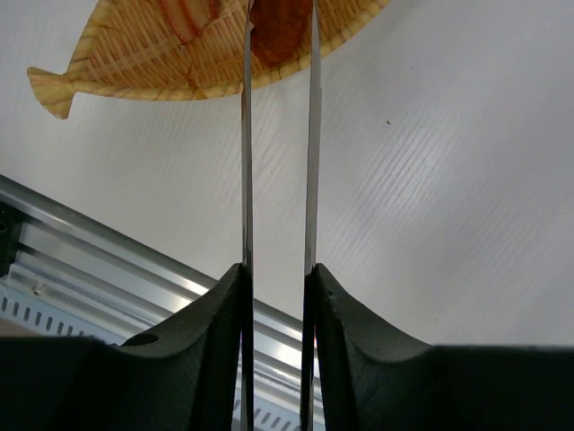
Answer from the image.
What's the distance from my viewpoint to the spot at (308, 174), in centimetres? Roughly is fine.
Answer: 26 centimetres
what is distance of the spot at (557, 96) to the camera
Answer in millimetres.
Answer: 228 millimetres
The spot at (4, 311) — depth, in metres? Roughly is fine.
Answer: 0.33 metres
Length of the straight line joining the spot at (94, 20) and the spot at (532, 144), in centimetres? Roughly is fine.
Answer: 29 centimetres
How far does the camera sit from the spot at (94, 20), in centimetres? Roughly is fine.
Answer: 20 centimetres
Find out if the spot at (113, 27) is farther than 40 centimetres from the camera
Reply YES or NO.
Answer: NO
